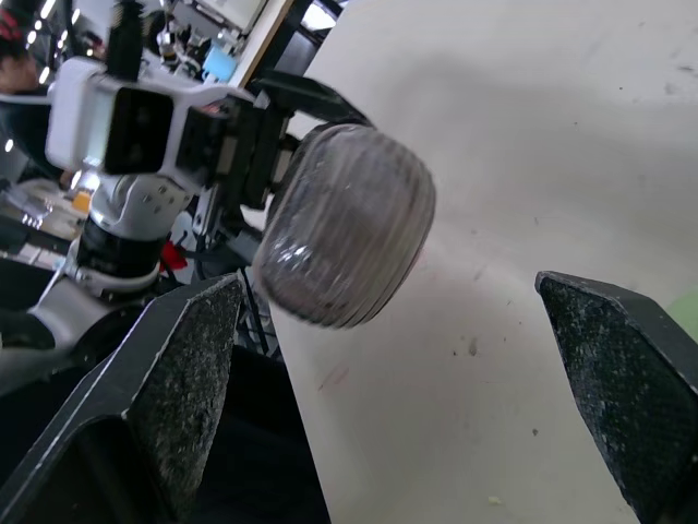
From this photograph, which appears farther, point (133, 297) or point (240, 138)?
point (133, 297)

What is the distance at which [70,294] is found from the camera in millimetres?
356

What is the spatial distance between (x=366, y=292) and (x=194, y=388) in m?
0.081

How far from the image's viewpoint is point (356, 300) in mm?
147

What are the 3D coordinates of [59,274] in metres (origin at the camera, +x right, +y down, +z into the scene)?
(-0.254, 0.012, 0.370)

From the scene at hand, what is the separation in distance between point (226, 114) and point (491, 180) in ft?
0.499

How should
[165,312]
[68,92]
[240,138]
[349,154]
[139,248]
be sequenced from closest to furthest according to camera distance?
1. [165,312]
2. [349,154]
3. [68,92]
4. [240,138]
5. [139,248]

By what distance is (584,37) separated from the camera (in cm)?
23.1

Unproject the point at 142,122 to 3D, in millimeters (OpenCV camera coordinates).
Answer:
(-100, -67, 206)

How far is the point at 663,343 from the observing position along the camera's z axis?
0.064m

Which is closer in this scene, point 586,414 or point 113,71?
point 586,414

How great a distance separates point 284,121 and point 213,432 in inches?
7.85

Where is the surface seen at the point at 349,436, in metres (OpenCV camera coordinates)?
(0.000, 0.100, 0.243)

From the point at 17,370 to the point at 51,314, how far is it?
0.168 ft

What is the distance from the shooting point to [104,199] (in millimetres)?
318

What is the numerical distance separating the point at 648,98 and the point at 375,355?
0.607 feet

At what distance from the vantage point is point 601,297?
7.7cm

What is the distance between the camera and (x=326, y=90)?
19.1cm

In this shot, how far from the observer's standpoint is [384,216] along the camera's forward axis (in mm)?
139

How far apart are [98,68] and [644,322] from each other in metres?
0.228

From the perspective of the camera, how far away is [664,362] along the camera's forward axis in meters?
0.062

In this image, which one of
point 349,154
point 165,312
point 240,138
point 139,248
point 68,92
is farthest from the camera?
point 139,248

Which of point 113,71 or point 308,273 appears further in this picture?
point 113,71
